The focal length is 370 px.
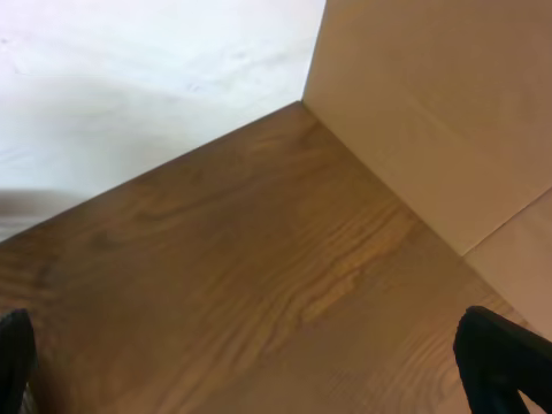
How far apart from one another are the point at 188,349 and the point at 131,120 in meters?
0.331

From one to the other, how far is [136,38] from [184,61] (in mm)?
85

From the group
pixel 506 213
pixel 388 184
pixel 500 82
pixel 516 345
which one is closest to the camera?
pixel 516 345

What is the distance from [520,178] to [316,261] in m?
0.287

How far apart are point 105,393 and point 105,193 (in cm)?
30.5

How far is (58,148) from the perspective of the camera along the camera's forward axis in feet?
1.575

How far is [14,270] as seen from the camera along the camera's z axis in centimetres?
51.6

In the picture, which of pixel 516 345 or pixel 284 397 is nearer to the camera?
pixel 516 345

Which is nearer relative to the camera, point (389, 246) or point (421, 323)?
point (421, 323)

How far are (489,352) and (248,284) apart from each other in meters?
0.478

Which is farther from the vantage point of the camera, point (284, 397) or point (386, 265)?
point (386, 265)

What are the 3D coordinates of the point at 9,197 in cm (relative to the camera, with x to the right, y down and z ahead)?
(-36.7, -1.4, 48.7)

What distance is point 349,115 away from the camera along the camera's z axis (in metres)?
0.670

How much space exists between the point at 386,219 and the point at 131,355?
446 millimetres

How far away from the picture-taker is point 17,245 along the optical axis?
536 millimetres

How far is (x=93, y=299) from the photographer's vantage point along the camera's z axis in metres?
0.510

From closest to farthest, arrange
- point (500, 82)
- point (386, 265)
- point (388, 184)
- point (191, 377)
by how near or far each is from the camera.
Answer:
1. point (500, 82)
2. point (191, 377)
3. point (386, 265)
4. point (388, 184)

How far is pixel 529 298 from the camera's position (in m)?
0.554

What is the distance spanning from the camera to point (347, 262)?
589mm

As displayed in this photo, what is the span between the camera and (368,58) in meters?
0.575

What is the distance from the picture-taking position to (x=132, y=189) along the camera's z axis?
2.009ft

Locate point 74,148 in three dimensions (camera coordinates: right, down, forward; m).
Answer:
(-0.281, -0.081, 0.498)

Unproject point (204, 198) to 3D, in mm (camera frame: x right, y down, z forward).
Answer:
(-121, -15, 620)
